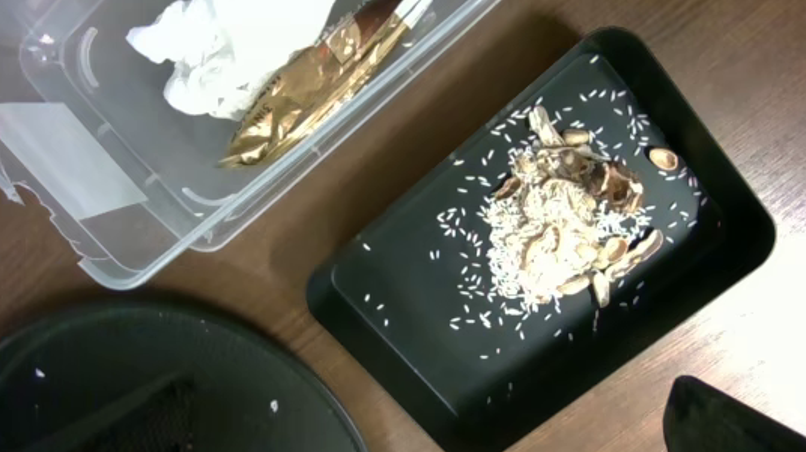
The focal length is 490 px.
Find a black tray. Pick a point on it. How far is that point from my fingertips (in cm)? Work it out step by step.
Where the fingertips would meet: pixel (429, 400), depth ≈ 9.5 cm
Black tray: pixel (480, 380), depth ≈ 38.2 cm
Forward = object depth - fingertip depth = 38.2 - 9.5 = 28.7 cm
Right of the fingertips ≈ 3.9 cm
Down from the fingertips ≈ 9.1 cm
Straight-line distance = √(forward² + right² + down²) = √(28.7² + 3.9² + 9.1²) = 30.4 cm
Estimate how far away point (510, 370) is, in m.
0.38
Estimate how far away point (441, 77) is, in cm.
33.8
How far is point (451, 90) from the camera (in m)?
0.34
